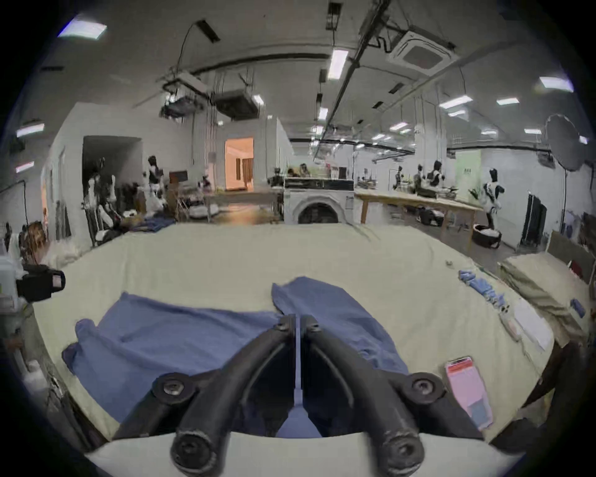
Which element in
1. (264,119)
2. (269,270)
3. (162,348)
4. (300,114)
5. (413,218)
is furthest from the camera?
(300,114)

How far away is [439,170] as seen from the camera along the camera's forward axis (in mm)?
3079

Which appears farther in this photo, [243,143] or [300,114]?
[300,114]

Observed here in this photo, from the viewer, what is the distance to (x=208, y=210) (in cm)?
175.5

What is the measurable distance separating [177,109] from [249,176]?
11.952 ft

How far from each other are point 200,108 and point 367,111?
7140 mm

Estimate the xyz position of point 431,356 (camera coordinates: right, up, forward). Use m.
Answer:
(0.241, -0.214, 0.209)

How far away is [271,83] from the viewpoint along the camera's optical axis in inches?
218.50

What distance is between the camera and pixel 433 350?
220 mm

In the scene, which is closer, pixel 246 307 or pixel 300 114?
pixel 246 307

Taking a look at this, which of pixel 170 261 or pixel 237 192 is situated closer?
pixel 170 261

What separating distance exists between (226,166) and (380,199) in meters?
6.226

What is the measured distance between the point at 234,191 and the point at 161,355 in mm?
1592

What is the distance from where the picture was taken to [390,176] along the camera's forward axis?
6.575m

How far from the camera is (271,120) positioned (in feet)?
17.570

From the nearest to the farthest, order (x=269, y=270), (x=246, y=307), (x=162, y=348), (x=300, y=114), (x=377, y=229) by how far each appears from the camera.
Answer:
(x=162, y=348), (x=246, y=307), (x=269, y=270), (x=377, y=229), (x=300, y=114)

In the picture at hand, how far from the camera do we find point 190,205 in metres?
3.742

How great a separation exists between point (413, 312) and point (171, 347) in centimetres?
50.9

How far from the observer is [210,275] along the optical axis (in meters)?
0.483

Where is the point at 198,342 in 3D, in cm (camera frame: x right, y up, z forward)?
(-18.3, -19.0, 25.4)

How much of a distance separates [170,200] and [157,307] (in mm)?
4733

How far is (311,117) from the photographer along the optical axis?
701.8 cm

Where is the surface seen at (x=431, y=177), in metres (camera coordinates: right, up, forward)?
(3.137, 1.432, 3.201)
